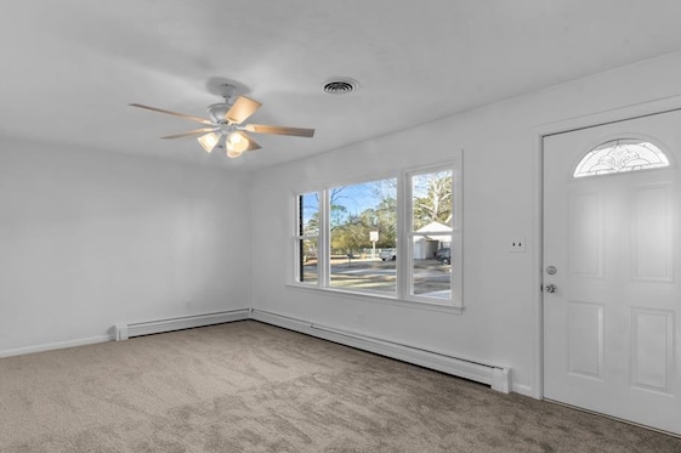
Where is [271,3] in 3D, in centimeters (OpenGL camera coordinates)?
(-37, 120, -214)

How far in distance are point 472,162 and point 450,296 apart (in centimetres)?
137

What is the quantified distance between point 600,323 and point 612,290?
270mm

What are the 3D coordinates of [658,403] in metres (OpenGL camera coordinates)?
(2.20, -1.23, -2.72)

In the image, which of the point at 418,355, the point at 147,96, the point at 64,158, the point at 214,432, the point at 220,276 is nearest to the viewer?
the point at 214,432

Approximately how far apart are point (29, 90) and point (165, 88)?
1.16m

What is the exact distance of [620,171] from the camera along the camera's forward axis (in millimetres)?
2962

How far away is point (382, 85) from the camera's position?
3.27m

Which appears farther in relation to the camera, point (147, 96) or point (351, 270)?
point (351, 270)

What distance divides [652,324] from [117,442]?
12.3 feet

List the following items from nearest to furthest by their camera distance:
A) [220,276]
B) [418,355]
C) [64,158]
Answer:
[418,355] → [64,158] → [220,276]

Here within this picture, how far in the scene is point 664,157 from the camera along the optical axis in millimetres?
2775

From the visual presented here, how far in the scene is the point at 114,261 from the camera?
550 cm

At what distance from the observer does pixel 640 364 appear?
2811 millimetres

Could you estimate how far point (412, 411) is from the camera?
3025mm

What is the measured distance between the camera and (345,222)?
5483mm

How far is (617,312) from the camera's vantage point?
116 inches

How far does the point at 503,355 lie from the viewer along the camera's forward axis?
3.53 metres

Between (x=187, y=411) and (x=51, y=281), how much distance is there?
10.5 ft

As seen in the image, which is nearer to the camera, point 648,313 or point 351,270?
point 648,313

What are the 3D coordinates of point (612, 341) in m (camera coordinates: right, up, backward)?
(2.03, -0.86, -2.95)

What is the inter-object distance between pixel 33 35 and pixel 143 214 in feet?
11.9

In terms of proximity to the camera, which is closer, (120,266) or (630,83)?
(630,83)
